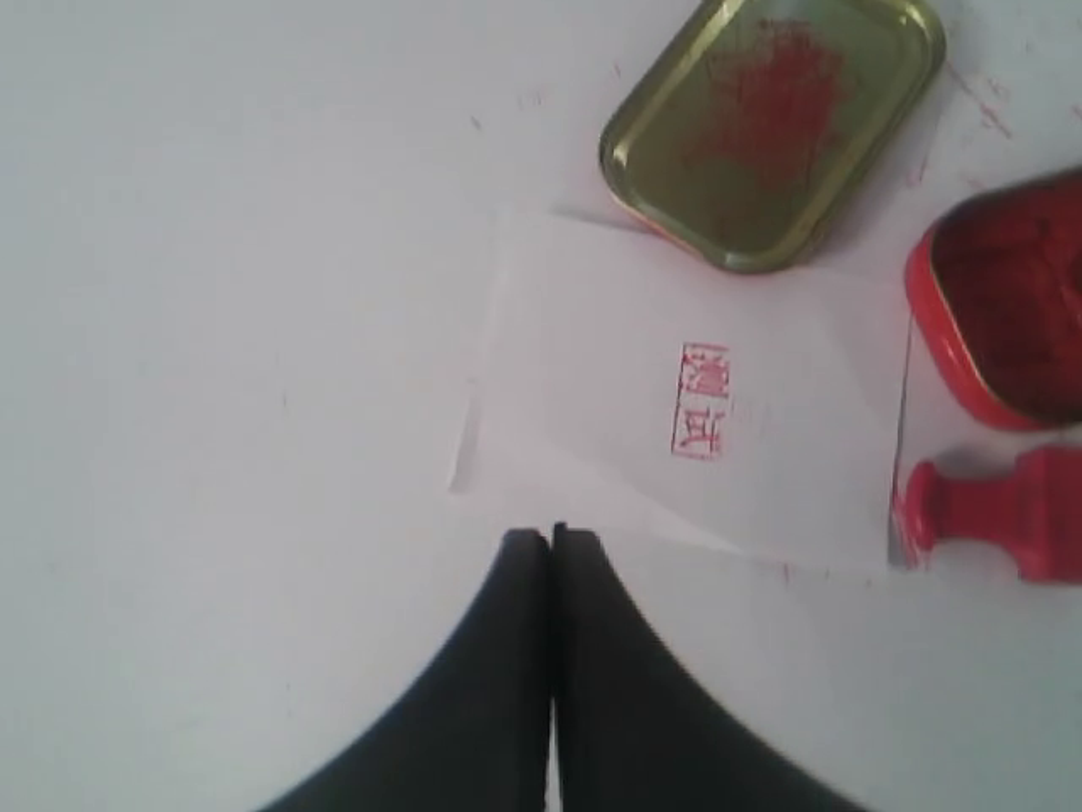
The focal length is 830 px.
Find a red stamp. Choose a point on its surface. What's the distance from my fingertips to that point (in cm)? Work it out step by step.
Where the fingertips would meet: at (549, 590), depth ≈ 12.0 cm
Red stamp: at (700, 415), depth ≈ 28.1 cm
Forward = object depth − fingertip depth = 28.1 − 12.0 = 16.1 cm
Right of the fingertips ≈ 5.3 cm
Down from the fingertips ≈ -1.6 cm
Distance = √(forward² + right² + down²) = √(16.1² + 5.3² + (-1.6)²) = 17.0 cm
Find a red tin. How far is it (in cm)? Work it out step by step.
Pixel: (993, 278)
Opposite edges: (994, 192), (994, 427)
Size in the image = 427 − 192 = 235 px
Physical size ≈ 8.1 cm
Depth = focal length × physical size / size in the image = 830 × 8.1 / 235 = 28.6 cm
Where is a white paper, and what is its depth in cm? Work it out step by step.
Pixel: (599, 308)
Opposite edges: (486, 354), (897, 432)
Size in the image = √((897 − 486)² + (432 − 354)²) = 418 px
Physical size ≈ 14.0 cm
Depth = focal length × physical size / size in the image = 830 × 14.0 / 418 = 27.8 cm
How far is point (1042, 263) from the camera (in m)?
0.286
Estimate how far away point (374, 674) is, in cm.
26.0
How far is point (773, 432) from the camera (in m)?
0.280
